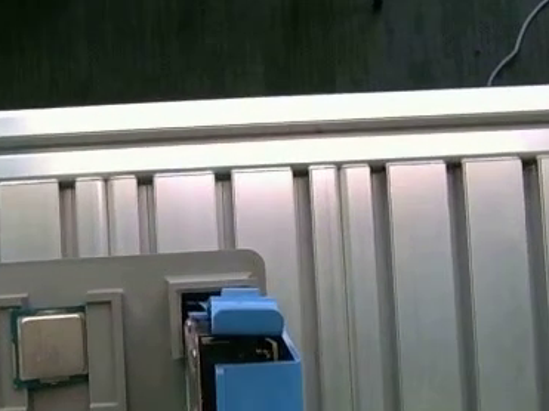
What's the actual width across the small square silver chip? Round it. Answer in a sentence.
The span of the small square silver chip from edge to edge is 3 centimeters.
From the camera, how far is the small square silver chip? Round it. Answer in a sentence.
The small square silver chip sits 27 centimeters from the camera.
